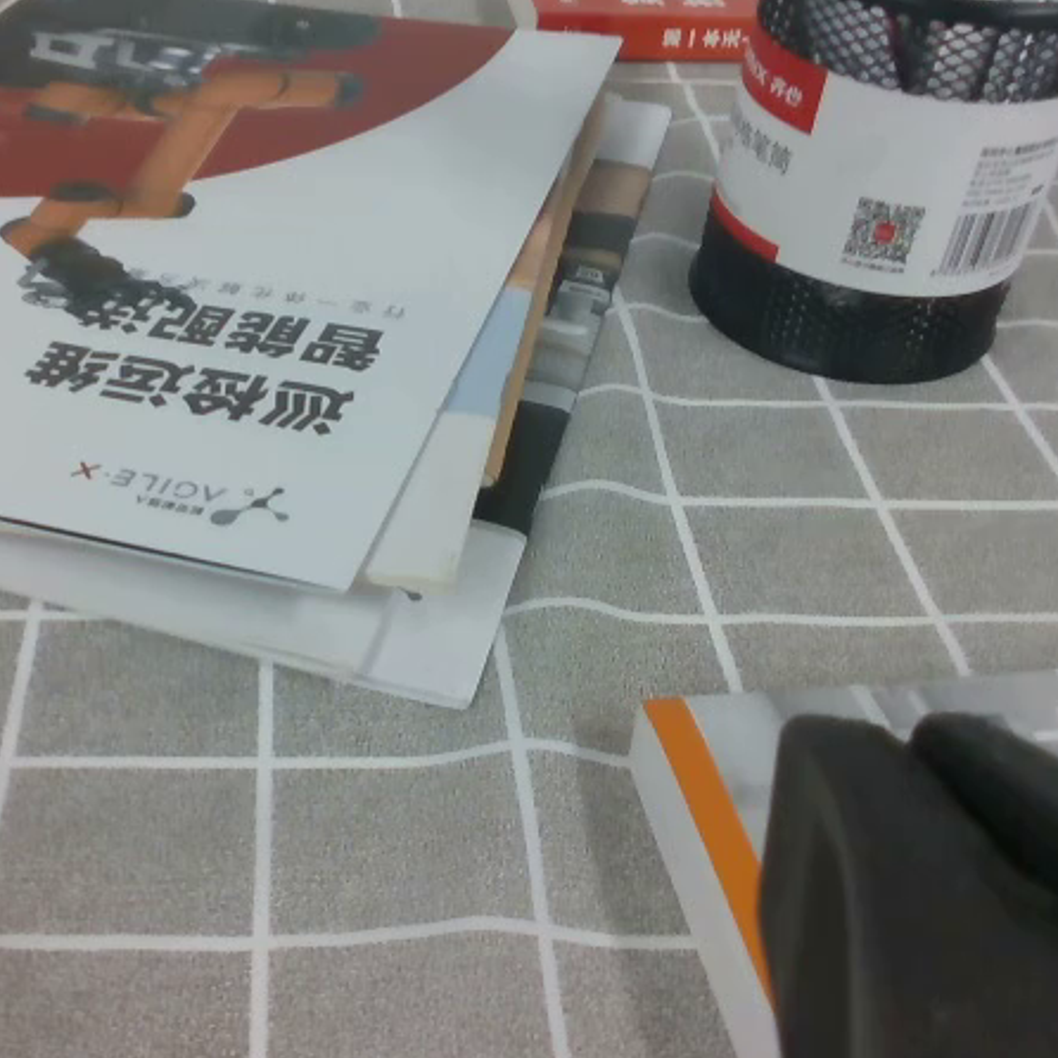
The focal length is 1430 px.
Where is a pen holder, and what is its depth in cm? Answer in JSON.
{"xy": [904, 119], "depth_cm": 33.5}
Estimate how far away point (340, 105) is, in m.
0.464
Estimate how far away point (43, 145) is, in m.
0.444
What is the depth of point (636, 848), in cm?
26.4
